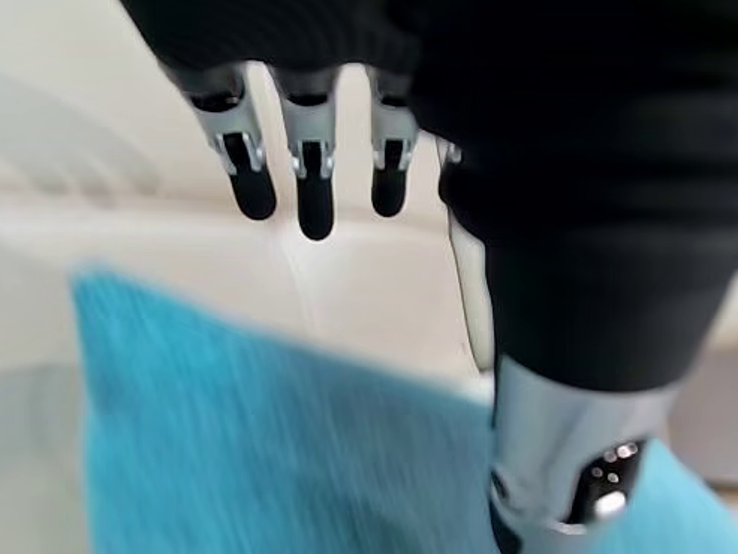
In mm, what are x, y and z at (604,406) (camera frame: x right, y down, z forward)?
(34, 19, 65)

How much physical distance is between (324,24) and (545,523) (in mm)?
87

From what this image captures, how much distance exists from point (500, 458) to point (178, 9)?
8.8cm

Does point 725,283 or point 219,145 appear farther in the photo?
point 219,145

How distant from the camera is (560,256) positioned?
0.06 m

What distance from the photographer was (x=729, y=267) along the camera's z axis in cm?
5.5

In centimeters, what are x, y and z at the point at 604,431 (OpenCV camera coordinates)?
(3.5, 2.3, 6.7)

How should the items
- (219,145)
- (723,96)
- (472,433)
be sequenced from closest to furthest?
(723,96)
(472,433)
(219,145)

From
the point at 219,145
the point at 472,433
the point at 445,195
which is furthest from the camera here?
the point at 219,145

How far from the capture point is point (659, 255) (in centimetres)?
5.4

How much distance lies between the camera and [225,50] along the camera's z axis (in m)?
0.07

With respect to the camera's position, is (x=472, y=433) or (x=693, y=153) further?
(x=472, y=433)

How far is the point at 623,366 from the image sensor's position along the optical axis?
0.06 metres

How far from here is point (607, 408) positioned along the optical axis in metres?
0.07

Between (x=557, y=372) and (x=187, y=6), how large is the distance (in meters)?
0.07

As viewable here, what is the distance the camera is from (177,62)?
0.08 meters

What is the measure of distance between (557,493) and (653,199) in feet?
0.16

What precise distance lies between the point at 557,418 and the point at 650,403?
0.01 meters

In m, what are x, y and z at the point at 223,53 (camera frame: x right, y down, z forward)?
(-0.022, -0.034, 0.072)

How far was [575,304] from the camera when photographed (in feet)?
0.19

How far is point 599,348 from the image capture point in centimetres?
6.1

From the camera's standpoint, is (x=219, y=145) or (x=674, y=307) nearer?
(x=674, y=307)
